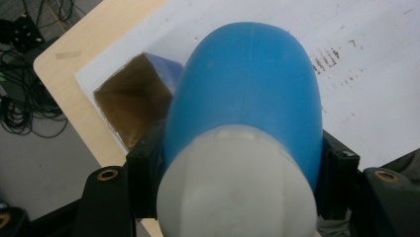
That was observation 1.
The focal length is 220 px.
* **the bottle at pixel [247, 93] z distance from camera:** 2.9 in
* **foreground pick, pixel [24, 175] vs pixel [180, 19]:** Pixel [180, 19]
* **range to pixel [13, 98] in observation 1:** 45.8 in
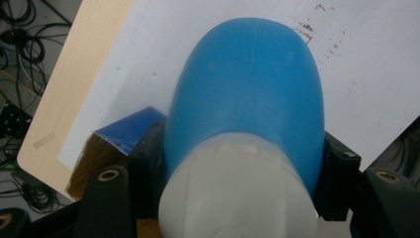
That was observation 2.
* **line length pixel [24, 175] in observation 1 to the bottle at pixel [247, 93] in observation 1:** 68.4 in
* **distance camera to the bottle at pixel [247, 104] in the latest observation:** 2.9 in
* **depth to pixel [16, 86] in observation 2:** 44.6 in
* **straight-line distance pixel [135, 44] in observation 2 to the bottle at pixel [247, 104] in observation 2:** 14.1 in
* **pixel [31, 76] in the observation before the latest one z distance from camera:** 44.0 in
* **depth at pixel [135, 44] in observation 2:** 14.9 in
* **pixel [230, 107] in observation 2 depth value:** 2.9 in
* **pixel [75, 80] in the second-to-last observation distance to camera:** 19.5 in
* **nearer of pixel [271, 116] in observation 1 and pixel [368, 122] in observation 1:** Pixel [271, 116] in observation 1
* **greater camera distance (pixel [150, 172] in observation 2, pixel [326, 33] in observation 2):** Pixel [326, 33] in observation 2
